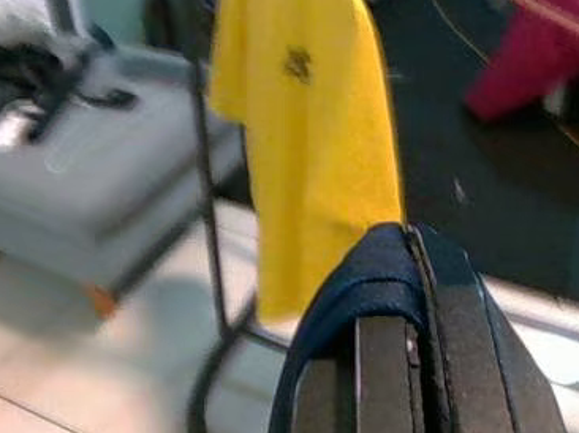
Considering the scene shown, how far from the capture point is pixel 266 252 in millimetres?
795

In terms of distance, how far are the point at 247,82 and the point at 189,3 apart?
4.65 inches

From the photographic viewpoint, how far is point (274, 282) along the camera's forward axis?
80.4cm

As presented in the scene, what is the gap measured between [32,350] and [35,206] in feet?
1.056

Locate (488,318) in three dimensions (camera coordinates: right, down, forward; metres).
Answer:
(0.024, 0.012, 0.077)

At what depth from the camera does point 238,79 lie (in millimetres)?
793

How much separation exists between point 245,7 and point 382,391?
2.348ft

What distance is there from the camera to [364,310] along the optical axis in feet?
0.249

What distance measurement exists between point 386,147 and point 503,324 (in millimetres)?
485

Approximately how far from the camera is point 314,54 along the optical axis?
0.600m

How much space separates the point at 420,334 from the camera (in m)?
0.076

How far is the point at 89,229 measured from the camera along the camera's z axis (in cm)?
99.3

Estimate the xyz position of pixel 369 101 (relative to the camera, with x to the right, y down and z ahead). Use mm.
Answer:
(69, -99, 540)

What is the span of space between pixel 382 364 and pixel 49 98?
116.7cm

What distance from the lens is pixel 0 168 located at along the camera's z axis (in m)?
1.040

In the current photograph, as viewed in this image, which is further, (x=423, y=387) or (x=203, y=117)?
(x=203, y=117)

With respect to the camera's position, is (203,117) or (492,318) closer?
(492,318)

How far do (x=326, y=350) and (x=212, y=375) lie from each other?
3.129ft

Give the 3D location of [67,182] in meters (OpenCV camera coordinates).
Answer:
(-0.338, -0.054, 1.006)

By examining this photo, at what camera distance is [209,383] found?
0.992 m

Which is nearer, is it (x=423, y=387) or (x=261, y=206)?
(x=423, y=387)
